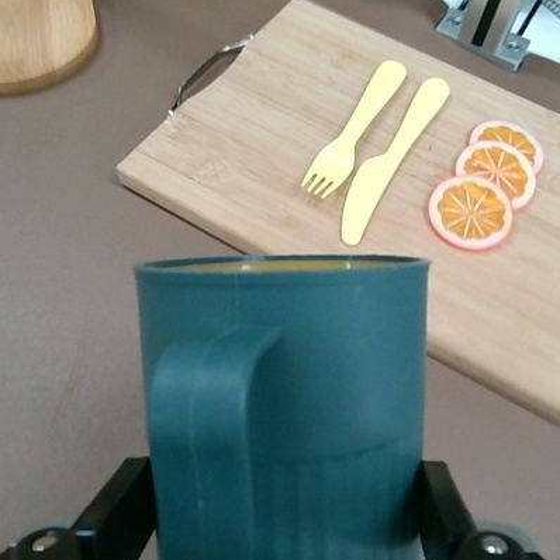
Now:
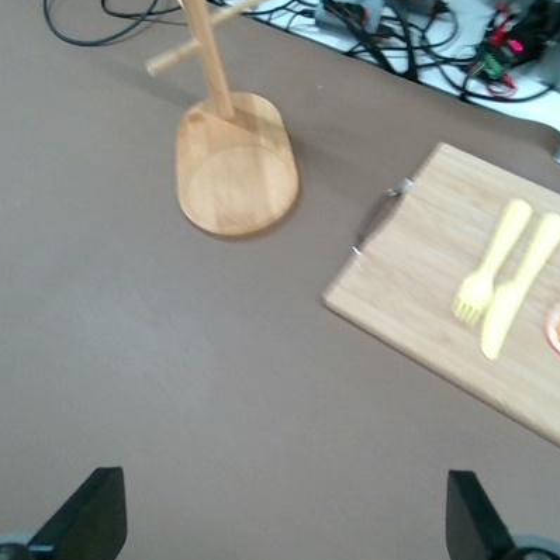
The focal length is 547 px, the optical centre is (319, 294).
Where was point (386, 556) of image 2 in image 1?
hidden
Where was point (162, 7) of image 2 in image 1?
out of view
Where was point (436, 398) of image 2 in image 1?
hidden
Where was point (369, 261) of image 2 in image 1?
[186, 122]
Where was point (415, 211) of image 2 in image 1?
[256, 68]
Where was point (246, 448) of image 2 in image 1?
out of view
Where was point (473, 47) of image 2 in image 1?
out of view
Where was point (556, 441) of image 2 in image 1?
[440, 354]
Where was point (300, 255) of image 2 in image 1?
[90, 119]
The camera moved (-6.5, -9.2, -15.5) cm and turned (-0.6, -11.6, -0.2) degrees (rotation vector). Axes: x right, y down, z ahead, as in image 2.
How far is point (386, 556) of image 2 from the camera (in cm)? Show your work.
Match in image 1: hidden, so can't triangulate
Estimated depth ≈ 43.6 cm
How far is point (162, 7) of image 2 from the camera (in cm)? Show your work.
Match in image 1: out of view, so can't triangulate
Estimated depth ≈ 80.5 cm
